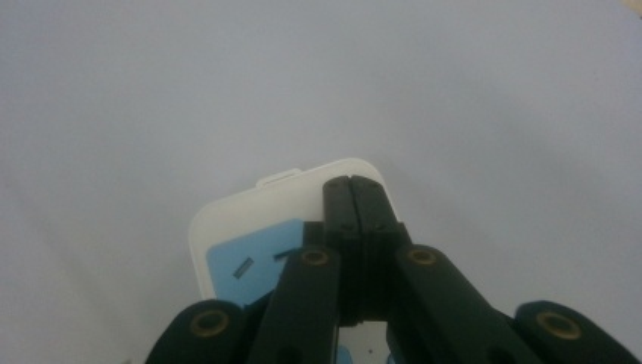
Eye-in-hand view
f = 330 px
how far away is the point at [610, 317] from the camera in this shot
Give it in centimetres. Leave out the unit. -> 13.7
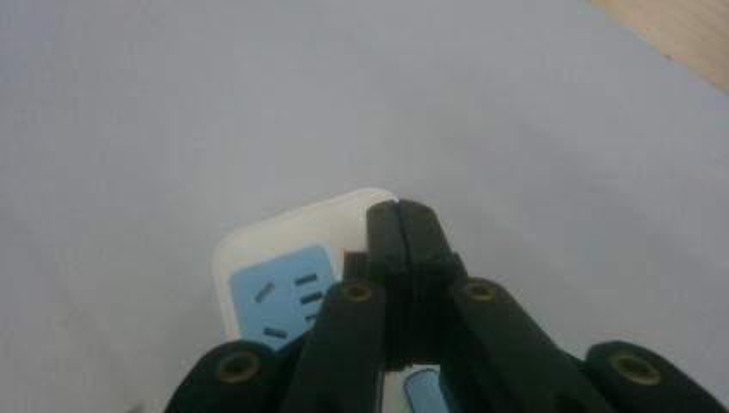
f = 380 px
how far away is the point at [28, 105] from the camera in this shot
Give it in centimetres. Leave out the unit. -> 18.5
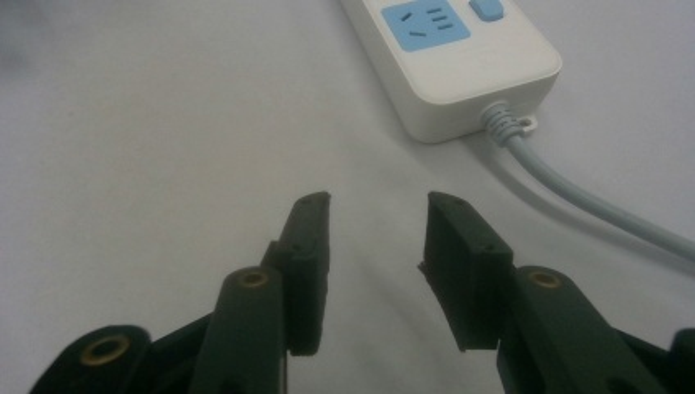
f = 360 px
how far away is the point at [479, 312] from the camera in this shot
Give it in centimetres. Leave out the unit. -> 7.3
